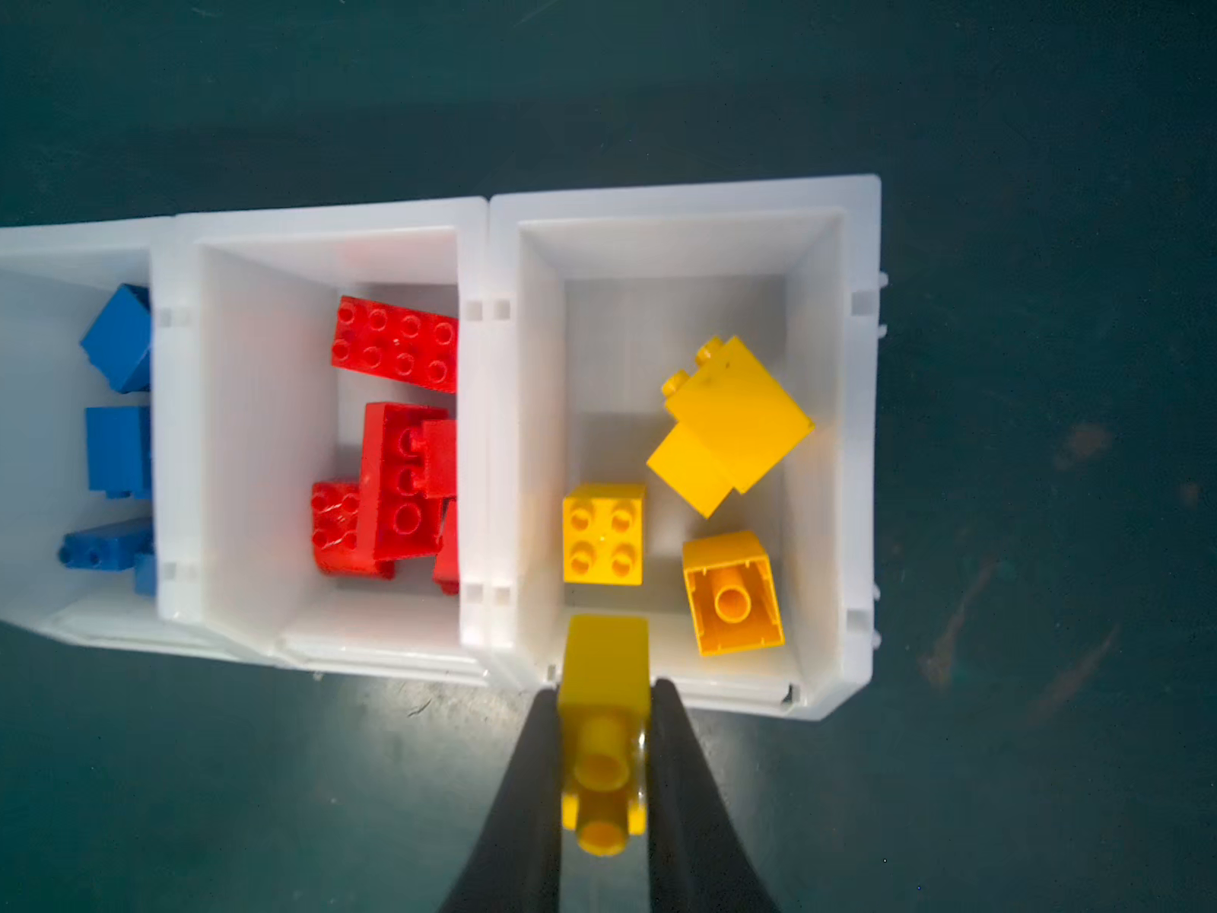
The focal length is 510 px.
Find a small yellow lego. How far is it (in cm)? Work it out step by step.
Location: (728, 565)
Endpoints: (690, 602), (774, 585)
Apparent span = sqrt((774 - 690)^2 + (602 - 585)^2) = 86 px
True span ≈ 3.2 cm
Depth = focal length * true span / apparent span = 510 * 3.2 / 86 = 19.0 cm
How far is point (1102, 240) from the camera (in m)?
0.206
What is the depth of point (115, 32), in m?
0.276
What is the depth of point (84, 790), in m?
0.297
